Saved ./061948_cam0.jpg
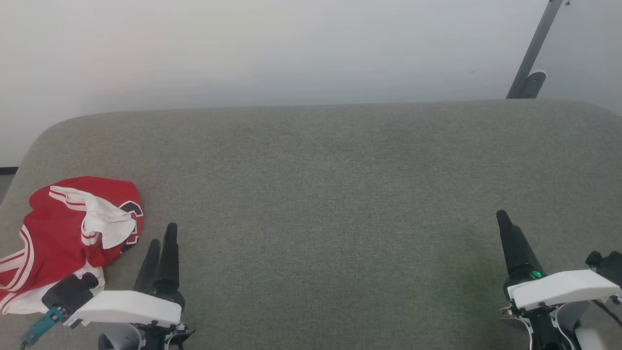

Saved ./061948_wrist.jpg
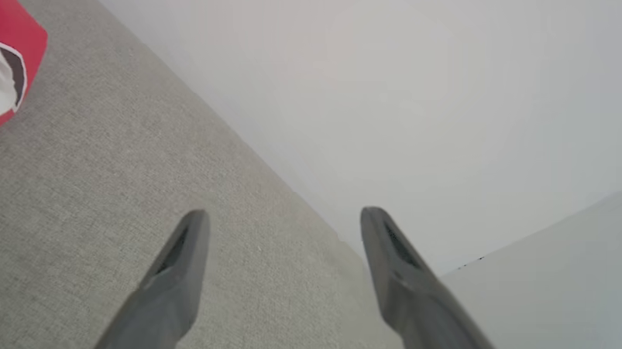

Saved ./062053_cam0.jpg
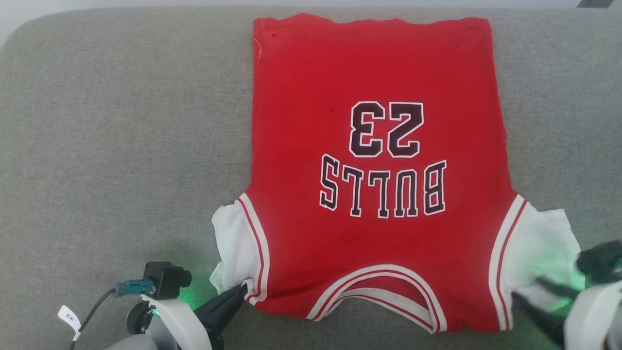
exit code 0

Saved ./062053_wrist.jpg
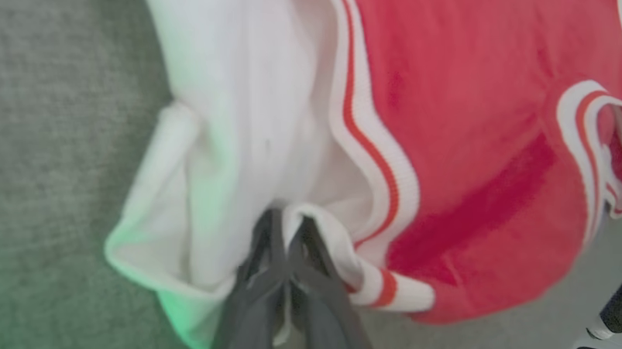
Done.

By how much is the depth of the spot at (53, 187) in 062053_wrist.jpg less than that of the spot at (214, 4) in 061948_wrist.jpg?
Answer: 450 mm
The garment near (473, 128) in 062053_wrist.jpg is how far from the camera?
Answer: 147 mm
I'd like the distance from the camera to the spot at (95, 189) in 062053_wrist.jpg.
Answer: 69 mm
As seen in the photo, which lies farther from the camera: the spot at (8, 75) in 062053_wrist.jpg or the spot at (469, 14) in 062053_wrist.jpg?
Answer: the spot at (469, 14) in 062053_wrist.jpg
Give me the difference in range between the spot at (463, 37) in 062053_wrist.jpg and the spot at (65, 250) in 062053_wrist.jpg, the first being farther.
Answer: 86 mm
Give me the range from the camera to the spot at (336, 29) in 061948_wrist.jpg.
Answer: 543 mm
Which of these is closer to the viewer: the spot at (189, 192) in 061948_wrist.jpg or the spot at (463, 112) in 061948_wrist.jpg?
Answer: the spot at (189, 192) in 061948_wrist.jpg
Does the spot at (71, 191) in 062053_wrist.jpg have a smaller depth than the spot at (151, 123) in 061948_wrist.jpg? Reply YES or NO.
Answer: YES
